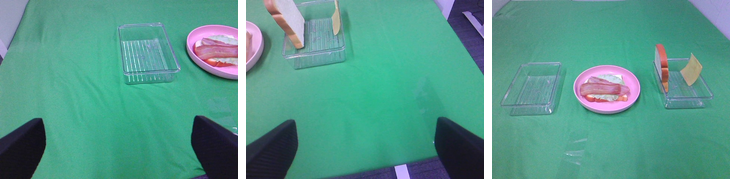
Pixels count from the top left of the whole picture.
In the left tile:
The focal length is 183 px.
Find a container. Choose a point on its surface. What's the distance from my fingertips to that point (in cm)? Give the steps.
Where the fingertips would meet: pixel (118, 129), depth ≈ 12.1 cm
Container: pixel (149, 76), depth ≈ 46.1 cm
Ahead = object depth - fingertip depth = 46.1 - 12.1 = 34.0 cm
Right of the fingertips ≈ 7.7 cm
Down from the fingertips ≈ -4.4 cm
Straight-line distance = √(ahead² + right² + down²) = √(34.0² + 7.7² + (-4.4)²) = 35.1 cm
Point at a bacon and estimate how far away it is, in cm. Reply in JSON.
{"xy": [217, 50], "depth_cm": 49.2}
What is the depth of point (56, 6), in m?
0.70
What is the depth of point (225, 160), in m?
0.09
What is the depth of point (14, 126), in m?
0.39
